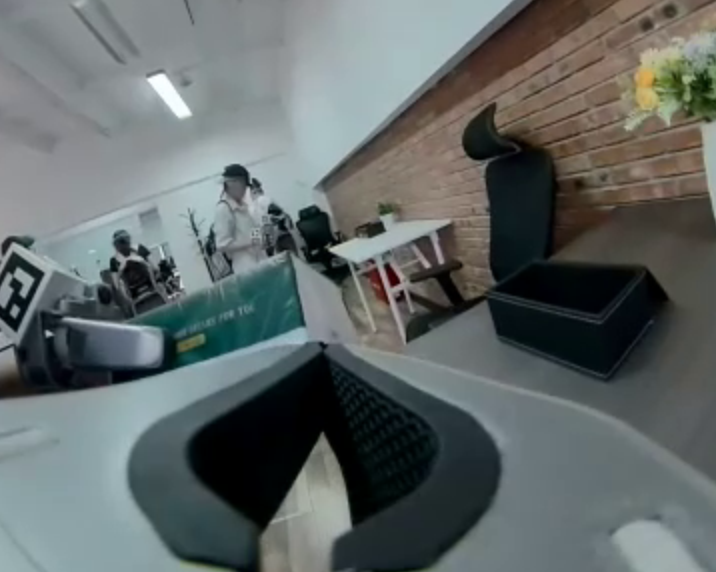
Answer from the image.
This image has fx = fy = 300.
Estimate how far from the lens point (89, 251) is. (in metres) 3.677 metres
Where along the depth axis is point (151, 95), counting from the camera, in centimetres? 288.3 centimetres
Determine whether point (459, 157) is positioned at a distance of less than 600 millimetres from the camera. No
